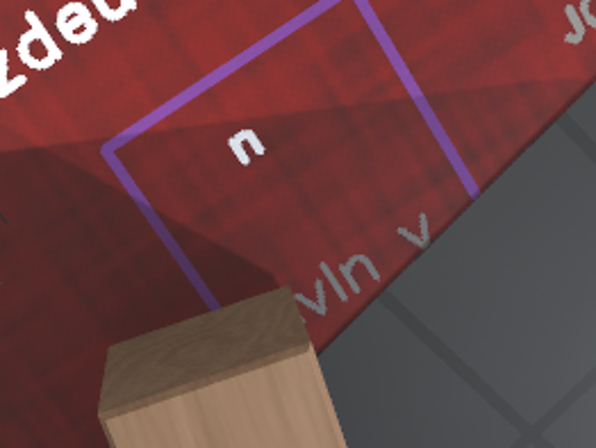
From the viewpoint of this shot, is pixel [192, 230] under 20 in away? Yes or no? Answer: Yes.
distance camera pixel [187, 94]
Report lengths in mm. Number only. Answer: 197
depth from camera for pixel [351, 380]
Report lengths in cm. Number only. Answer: 21.5
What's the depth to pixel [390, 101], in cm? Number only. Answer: 20.2
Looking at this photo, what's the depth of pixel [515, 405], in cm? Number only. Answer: 22.1
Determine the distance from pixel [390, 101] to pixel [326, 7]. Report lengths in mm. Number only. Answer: 23
